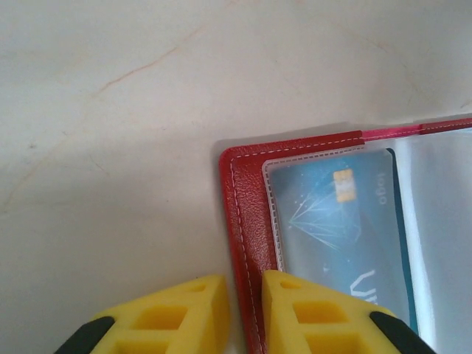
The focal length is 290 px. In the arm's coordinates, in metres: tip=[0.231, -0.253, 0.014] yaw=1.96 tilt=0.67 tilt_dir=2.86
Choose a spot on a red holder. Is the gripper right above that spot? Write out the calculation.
Red holder: at (248, 221)
Spot straight below the gripper: (241, 284)
Offset right in the image ≈ 0.002 m
Offset up in the image ≈ 0.020 m
Image right, in the arm's axes = (cos(yaw), sin(yaw)) = (cos(1.96), sin(1.96)) = (-0.379, 0.925)
Image up, in the arm's axes = (-sin(yaw), cos(yaw)) = (-0.925, -0.379)
Move = offset right × image right + offset up × image up = 0.002 × (-0.379, 0.925) + 0.020 × (-0.925, -0.379) = (-0.019, -0.006) m
Target = tip + move = (0.231, -0.253) + (-0.019, -0.006) = (0.212, -0.259) m
Distance to move = √((-0.019)² + (-0.006)²) = 0.01992 m
Lined up (within 0.02 m)? 0.01992 < 0.02, so yes
